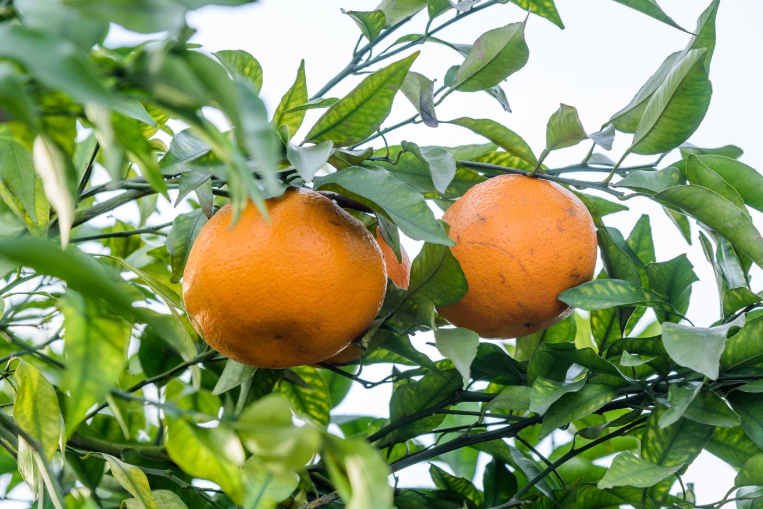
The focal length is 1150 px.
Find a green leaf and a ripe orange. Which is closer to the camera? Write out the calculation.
Green leaf: pixel (90, 352), depth ≈ 37.6 cm
Ripe orange: pixel (284, 281), depth ≈ 50.0 cm
Comparison: 37.6 < 50.0
Closer to the camera: green leaf
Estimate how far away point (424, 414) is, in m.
0.599
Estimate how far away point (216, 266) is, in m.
0.506
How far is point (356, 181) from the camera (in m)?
0.492
